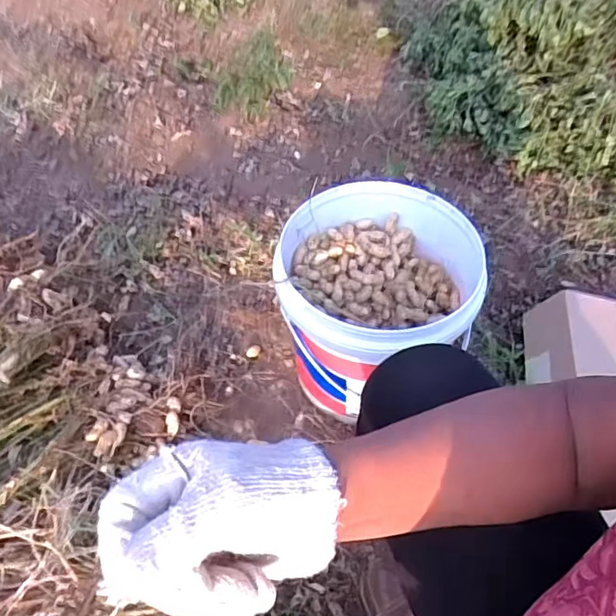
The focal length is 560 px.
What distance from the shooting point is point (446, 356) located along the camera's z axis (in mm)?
460

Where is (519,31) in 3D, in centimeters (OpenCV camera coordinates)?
(50.3, -65.4, 134.8)

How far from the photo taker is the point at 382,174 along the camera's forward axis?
1.358 meters

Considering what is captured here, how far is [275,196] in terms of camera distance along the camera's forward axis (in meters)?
1.240

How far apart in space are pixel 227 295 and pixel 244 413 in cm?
27.4

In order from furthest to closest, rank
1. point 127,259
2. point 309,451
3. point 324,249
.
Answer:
1. point 127,259
2. point 324,249
3. point 309,451

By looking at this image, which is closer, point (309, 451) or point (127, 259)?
point (309, 451)

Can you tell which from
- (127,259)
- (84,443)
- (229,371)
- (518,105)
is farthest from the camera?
(518,105)

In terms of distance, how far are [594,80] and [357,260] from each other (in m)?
0.855

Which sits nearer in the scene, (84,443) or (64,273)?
(84,443)

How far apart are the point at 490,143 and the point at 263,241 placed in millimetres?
665

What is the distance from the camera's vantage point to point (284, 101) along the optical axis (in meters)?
1.576

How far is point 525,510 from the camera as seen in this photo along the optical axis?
346mm

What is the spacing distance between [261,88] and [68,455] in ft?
3.796

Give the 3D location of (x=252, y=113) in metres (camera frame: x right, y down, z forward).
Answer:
(-0.132, -0.475, 1.432)

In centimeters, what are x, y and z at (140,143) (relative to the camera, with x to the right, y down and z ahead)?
(-37.8, -37.3, 134.9)

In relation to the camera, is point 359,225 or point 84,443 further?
point 359,225

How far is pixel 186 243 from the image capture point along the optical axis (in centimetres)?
111.7

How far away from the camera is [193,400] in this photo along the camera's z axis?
801mm

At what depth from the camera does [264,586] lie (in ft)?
0.867

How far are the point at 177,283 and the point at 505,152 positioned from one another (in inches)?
33.61

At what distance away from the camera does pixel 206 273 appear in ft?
3.547

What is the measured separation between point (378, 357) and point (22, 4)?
6.452 ft
